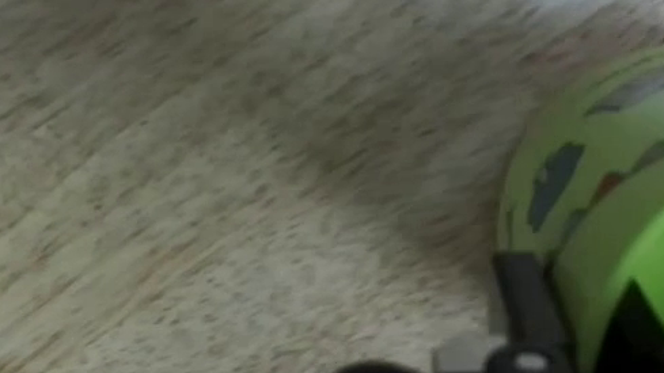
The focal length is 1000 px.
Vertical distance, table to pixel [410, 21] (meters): 0.000
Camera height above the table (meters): 0.238
